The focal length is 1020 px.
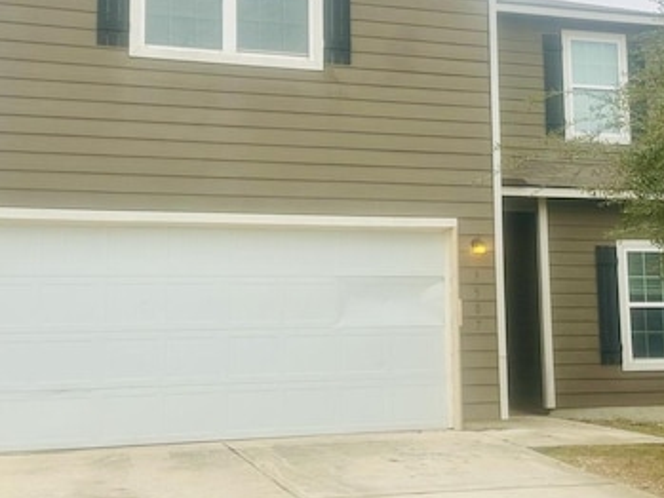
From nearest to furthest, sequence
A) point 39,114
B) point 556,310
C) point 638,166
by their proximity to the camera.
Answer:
point 638,166 → point 39,114 → point 556,310

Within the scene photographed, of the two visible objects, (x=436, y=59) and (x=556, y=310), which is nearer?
(x=436, y=59)

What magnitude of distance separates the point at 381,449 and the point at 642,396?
15.1 ft

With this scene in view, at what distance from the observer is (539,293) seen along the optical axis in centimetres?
1187

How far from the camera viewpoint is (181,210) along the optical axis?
8.97 meters

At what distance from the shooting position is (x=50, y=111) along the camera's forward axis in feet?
28.7

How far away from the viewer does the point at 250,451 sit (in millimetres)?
8393

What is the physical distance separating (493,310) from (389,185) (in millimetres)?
1577

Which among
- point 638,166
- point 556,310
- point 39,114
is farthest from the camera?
point 556,310

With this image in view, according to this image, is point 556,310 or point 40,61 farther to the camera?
point 556,310

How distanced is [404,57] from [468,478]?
425 cm

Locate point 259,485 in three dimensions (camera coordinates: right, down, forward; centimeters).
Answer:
(-47, 157, 697)

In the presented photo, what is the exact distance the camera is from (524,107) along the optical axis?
11904mm

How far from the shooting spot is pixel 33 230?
28.6ft

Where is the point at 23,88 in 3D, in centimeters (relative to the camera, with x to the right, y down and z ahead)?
(-260, -136, 871)

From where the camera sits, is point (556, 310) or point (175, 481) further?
point (556, 310)

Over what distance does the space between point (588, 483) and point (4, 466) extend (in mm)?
4286

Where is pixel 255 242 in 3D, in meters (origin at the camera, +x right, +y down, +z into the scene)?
(-0.68, -0.07, 9.28)

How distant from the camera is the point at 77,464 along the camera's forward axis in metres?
7.94

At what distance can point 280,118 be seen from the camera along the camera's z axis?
930 centimetres

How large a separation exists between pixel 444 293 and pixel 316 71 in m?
2.43

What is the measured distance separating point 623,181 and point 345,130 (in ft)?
9.28

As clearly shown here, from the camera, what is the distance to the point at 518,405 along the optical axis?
40.5 feet
